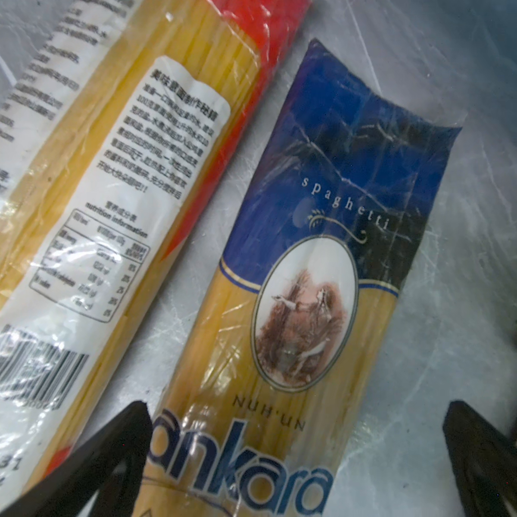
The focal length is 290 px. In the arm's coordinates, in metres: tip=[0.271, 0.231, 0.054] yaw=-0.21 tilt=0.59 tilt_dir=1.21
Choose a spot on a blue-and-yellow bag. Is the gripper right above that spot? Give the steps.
Blue-and-yellow bag: at (323, 268)
Spot straight below the gripper: (295, 400)
Offset right in the picture ≈ 0.011 m
Offset up in the picture ≈ 0.045 m
Picture right, in the arm's axes = (cos(yaw), sin(yaw)) = (cos(-0.21), sin(-0.21)) = (0.978, -0.208)
Picture up, in the arm's axes = (-sin(yaw), cos(yaw)) = (0.208, 0.978)
Move = offset right × picture right + offset up × picture up = 0.011 × (0.978, -0.208) + 0.045 × (0.208, 0.978) = (0.020, 0.042) m
Target = tip + move = (0.271, 0.231) + (0.020, 0.042) = (0.291, 0.273) m
Distance to move = √(0.020² + 0.042²) = 0.047 m
Lined up (within 0.02 m)? 0.047 ≥ 0.02, so no
